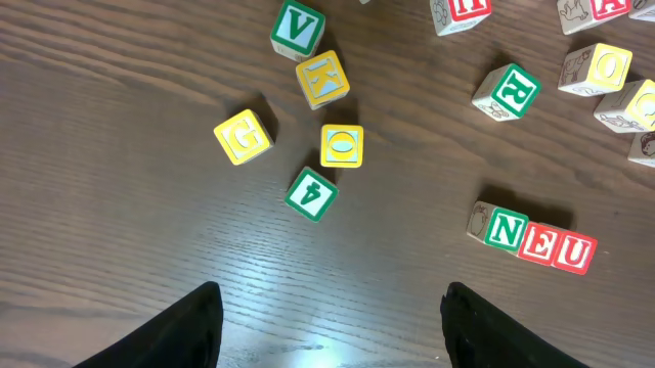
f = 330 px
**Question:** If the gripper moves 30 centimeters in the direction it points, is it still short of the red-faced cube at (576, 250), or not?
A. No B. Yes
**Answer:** A. No

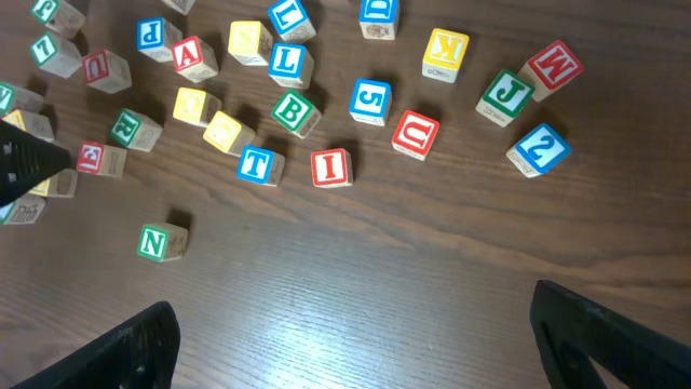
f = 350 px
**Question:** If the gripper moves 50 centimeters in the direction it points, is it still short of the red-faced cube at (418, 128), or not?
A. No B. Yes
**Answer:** A. No

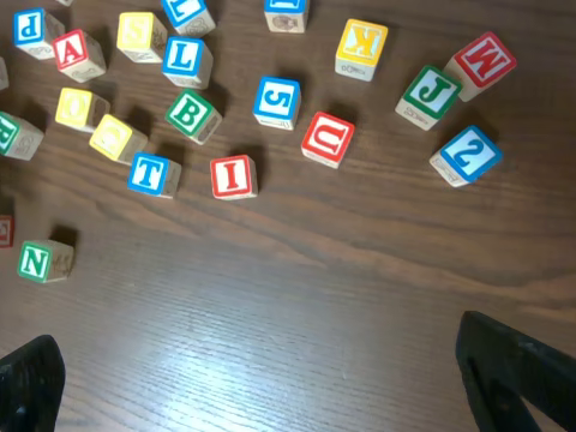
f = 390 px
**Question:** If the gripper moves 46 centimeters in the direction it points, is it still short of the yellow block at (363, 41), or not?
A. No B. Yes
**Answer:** A. No

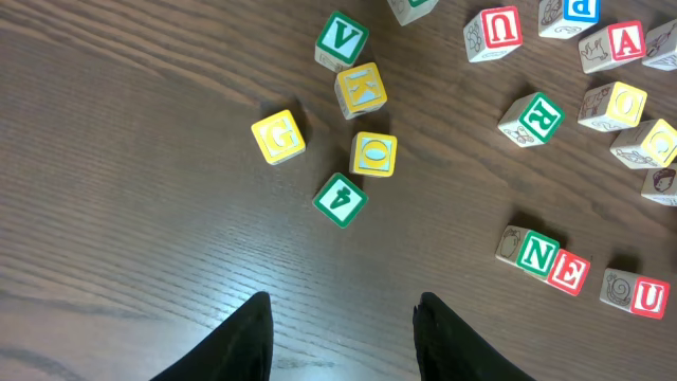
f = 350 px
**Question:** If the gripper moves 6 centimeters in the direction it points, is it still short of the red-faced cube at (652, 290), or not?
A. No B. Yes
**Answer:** B. Yes

